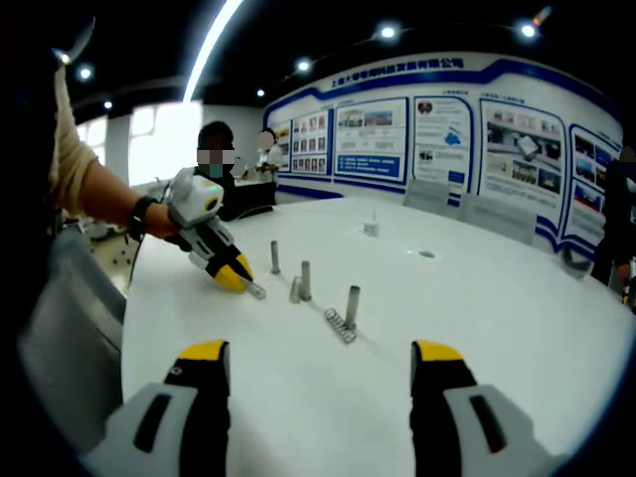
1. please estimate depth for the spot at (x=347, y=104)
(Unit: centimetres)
243 cm.
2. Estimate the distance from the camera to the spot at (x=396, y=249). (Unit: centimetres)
48 cm.
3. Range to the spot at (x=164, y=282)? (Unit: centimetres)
29 cm.
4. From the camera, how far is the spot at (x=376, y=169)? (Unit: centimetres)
241 cm.
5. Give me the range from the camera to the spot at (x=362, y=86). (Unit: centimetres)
216 cm.
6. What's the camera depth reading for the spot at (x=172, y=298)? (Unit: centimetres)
26 cm.
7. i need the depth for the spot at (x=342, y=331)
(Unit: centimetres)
23 cm.
